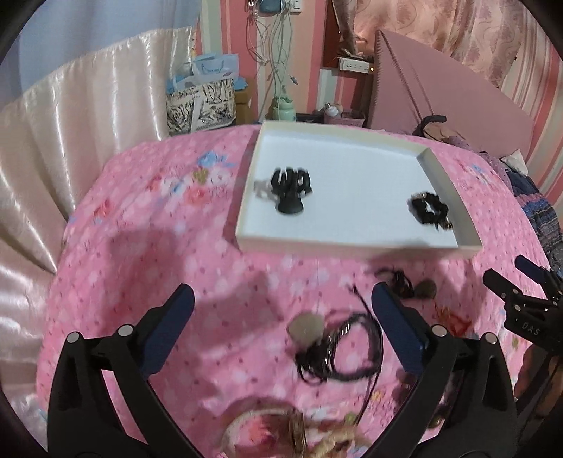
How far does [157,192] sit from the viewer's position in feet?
0.876

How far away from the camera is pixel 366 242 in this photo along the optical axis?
244 millimetres

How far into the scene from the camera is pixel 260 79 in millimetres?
828

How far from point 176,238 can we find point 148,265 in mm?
47

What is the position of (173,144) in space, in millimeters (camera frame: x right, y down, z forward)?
(-204, -153, 357)

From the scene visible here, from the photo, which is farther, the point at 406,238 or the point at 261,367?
the point at 406,238

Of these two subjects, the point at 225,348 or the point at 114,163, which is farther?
the point at 114,163

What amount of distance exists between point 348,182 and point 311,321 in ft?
0.673

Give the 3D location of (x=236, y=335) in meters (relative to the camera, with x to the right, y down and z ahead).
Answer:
(-0.041, 0.101, 0.177)

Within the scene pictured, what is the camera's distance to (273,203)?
27.4cm

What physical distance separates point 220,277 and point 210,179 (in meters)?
0.149

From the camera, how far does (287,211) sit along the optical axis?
0.858 feet

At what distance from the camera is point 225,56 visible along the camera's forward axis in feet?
2.266

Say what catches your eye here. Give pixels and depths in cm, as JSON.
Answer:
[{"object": "white shallow box", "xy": [352, 247], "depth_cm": 20.9}, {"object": "round pendant", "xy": [306, 328], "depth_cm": 18.4}, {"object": "black scrunchie", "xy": [429, 210], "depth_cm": 28.2}]

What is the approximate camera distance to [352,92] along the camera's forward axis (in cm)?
90.4

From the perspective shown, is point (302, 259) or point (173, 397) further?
point (302, 259)

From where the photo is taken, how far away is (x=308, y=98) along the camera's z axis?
92.3 cm

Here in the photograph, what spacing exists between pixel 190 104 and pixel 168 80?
0.192 metres
